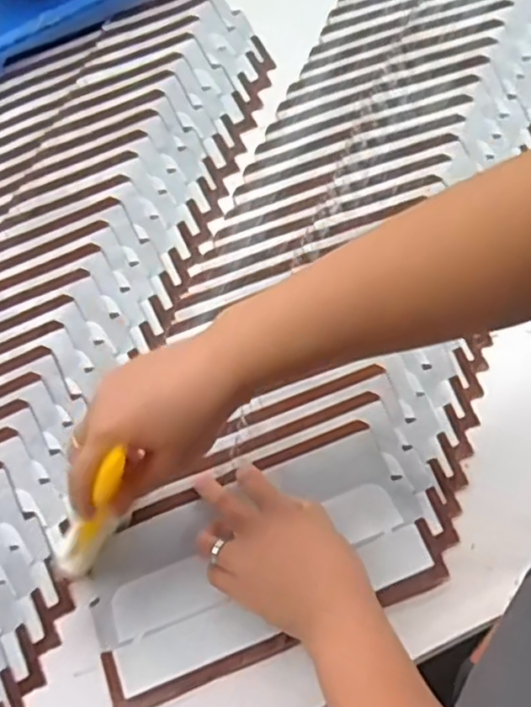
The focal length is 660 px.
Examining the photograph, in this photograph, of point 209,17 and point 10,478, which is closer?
point 10,478

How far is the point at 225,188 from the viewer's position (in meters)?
0.592

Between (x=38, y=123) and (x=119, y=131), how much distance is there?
75 mm

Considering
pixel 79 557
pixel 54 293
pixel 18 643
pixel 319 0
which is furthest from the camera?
pixel 319 0

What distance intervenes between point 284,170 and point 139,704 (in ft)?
1.456

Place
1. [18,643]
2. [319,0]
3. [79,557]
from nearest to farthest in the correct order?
[79,557] → [18,643] → [319,0]

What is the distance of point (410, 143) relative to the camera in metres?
0.603

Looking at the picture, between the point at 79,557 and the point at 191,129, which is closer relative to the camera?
the point at 79,557

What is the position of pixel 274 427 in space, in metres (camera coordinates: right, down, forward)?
(0.007, 0.058, 0.515)

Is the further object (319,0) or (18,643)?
(319,0)

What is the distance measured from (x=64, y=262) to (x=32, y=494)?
19.3 cm

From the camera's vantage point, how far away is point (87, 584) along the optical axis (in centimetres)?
47.8

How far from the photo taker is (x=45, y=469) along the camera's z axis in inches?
19.55

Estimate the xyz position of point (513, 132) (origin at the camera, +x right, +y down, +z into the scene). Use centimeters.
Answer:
(23.2, -20.8, 61.7)

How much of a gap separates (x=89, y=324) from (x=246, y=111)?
256 mm

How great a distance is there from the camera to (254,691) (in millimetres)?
469

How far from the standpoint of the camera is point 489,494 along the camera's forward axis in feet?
1.659

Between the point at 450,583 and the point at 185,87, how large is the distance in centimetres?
48.5

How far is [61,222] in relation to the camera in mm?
560

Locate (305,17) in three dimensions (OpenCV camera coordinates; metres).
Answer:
(0.040, -0.339, 0.653)

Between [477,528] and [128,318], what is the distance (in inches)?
12.49

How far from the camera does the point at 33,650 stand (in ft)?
1.520

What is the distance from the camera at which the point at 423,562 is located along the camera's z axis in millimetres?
483
